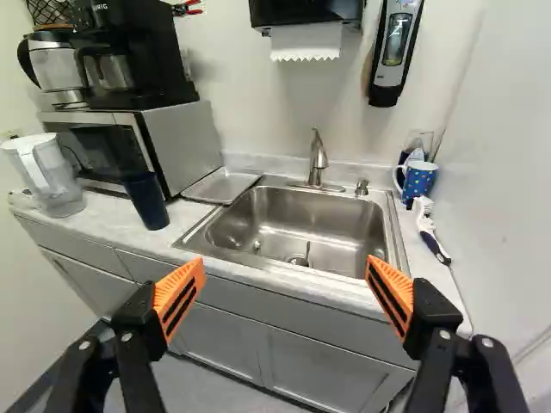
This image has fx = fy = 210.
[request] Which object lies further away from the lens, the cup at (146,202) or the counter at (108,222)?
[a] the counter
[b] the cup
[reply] [a]
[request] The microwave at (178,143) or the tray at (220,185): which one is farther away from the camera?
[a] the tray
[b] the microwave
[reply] [a]
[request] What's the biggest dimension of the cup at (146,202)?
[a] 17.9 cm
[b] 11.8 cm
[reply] [a]
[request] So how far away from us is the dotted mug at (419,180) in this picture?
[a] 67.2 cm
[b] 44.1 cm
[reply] [a]
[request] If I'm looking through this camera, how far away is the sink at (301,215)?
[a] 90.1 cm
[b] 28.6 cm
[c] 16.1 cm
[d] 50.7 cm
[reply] [a]
